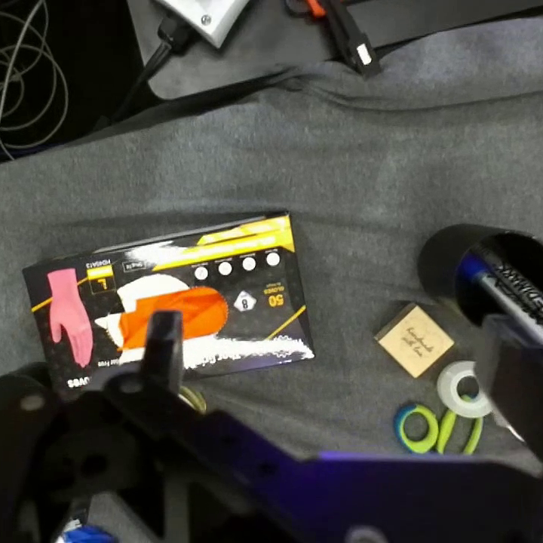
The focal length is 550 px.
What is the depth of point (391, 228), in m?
0.519
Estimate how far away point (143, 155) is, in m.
0.518
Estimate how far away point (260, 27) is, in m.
0.493
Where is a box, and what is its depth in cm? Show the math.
Location: (216, 272)
Opposite edges: (40, 332), (300, 284)
Span in the image = √((300 - 40)² + (332 - 284)²) = 264 px
True span ≈ 23.4 cm
Depth = focal length × true span / span in the image = 550 × 23.4 / 264 = 48.8 cm
